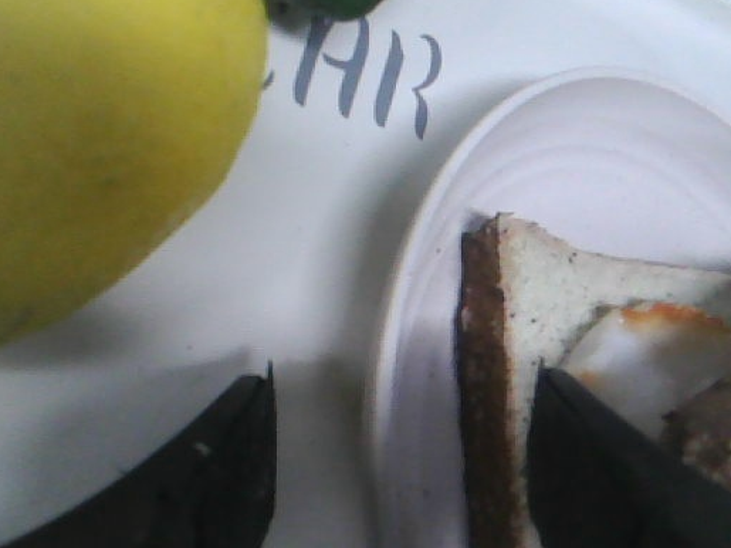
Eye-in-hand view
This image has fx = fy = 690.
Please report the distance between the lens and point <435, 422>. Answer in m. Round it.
The camera is separated from point <435, 422> by 0.16 m.

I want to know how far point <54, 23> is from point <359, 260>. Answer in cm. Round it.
The vector from point <54, 23> to point <359, 260> has a length of 9 cm.

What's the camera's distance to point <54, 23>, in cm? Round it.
The camera is separated from point <54, 23> by 7 cm.

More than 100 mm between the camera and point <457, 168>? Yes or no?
Yes.

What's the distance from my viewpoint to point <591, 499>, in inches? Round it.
The estimated depth of point <591, 499> from the camera is 4 in.

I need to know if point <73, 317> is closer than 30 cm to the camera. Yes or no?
Yes.

